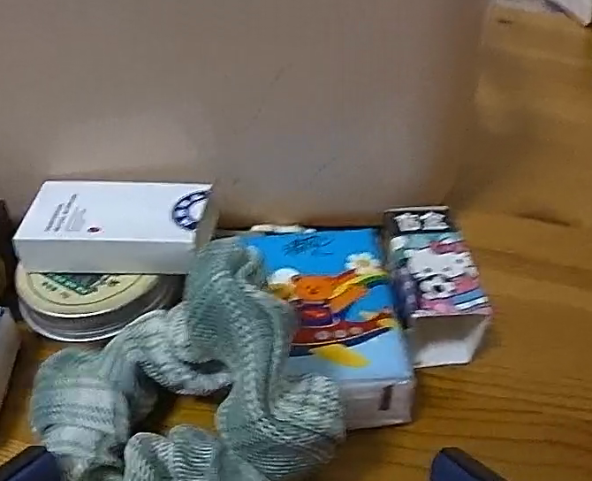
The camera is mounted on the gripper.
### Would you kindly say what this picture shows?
It shows a close view of a small collection of everyday items on a wooden tabletop.

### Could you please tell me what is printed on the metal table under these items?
The table surface is actually wooden rather than metal, and I see only wood grain on it.

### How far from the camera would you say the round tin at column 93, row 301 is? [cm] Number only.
19.2

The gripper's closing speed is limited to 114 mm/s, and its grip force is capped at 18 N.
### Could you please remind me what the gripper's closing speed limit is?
The gripper's closing speed is limited to 114 mm/s.

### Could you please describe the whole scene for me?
Several small items are gathered on a wooden surface in front of a large, pale beige object. They include small boxes and packs, a round tin and a piece of ribbed fabric. Dark tips, probably parts of the gripper, show at the bottom edge.

